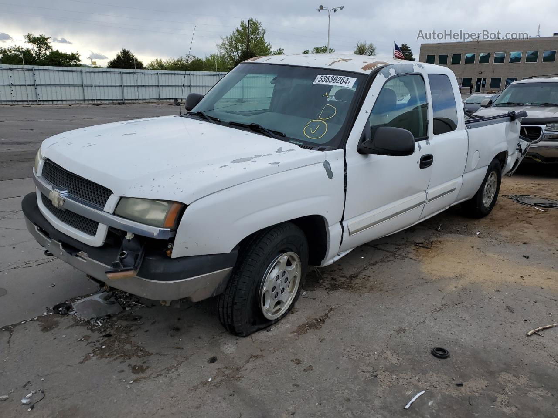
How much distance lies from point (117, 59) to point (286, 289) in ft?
201

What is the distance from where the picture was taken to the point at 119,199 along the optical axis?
8.40 feet

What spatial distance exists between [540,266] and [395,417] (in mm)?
3002

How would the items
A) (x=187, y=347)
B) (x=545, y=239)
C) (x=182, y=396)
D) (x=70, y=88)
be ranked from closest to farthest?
(x=182, y=396), (x=187, y=347), (x=545, y=239), (x=70, y=88)

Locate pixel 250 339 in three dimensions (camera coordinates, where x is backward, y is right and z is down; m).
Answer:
(-3.16, -0.19, 0.90)

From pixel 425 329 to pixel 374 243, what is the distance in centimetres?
182

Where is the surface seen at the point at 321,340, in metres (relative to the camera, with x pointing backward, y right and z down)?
(-3.19, 0.30, 0.92)

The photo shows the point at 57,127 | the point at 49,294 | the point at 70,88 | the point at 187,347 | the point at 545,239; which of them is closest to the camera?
the point at 187,347

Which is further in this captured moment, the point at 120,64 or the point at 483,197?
the point at 120,64

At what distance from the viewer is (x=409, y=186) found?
407cm

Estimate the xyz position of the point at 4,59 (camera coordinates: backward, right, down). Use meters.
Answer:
(-71.81, -43.05, -23.49)

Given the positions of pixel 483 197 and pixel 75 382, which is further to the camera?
pixel 483 197

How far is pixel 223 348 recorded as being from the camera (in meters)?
3.06

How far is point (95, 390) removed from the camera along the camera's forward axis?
8.61 feet

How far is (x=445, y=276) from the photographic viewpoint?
432cm

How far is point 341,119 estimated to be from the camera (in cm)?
345

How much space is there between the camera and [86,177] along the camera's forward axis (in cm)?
273

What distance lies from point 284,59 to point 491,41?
266ft

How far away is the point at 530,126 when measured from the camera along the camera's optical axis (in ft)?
27.2

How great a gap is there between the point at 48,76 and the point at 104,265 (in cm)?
2786

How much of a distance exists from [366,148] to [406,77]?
40.9 inches

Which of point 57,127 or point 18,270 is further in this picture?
point 57,127

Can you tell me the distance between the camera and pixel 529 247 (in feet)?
16.9
